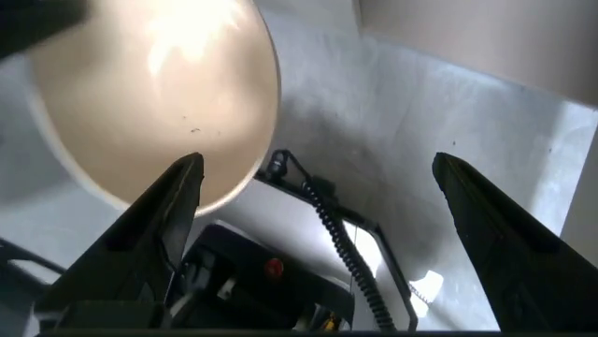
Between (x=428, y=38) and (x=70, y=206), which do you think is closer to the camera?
(x=428, y=38)

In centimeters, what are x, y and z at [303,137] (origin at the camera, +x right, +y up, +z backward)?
(1.0, 6.8, -68.5)

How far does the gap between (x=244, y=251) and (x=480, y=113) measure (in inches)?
19.87

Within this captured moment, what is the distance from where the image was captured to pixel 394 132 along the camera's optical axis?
63.0cm

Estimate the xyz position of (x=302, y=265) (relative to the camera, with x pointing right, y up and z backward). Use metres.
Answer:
(0.005, -0.154, -0.484)

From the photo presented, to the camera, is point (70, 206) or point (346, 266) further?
point (70, 206)

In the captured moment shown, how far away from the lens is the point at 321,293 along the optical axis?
46.4 cm

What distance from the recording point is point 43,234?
635mm

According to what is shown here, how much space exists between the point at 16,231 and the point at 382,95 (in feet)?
2.512

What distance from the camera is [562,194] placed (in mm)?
555

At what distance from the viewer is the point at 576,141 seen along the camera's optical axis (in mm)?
543

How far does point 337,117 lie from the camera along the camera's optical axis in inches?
25.98

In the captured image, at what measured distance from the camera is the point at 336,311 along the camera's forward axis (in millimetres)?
448

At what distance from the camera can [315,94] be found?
669 mm

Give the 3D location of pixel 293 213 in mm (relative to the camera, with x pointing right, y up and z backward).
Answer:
(-8, -70, -468)

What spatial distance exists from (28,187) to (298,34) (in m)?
0.610

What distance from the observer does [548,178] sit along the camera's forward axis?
0.559m

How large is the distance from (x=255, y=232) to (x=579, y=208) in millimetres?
474

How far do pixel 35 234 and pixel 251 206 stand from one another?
0.486 meters

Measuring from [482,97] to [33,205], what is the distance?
2.921 ft
